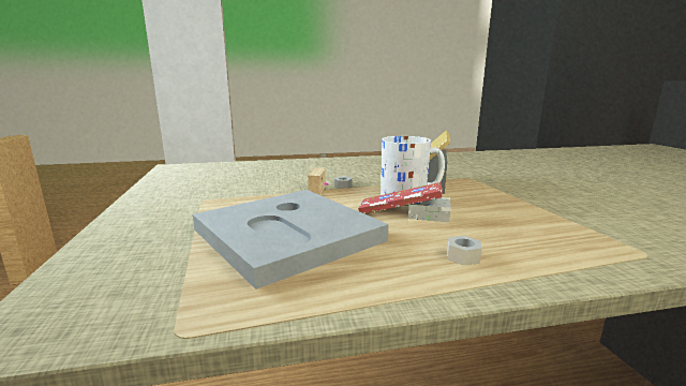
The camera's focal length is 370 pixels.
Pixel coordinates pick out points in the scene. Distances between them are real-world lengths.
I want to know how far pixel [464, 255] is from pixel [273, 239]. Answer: 23.6 cm
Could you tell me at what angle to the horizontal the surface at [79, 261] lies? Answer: 0°
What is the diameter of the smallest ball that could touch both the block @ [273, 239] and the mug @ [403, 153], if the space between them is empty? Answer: 11.4 cm
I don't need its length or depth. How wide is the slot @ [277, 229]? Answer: 5.1 cm
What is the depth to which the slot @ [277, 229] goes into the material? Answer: 0.7 cm
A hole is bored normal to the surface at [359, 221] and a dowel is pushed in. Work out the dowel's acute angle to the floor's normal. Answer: 0°
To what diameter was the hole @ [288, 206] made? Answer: 3.7 cm
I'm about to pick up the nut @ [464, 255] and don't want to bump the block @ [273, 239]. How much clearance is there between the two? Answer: 8.0 cm
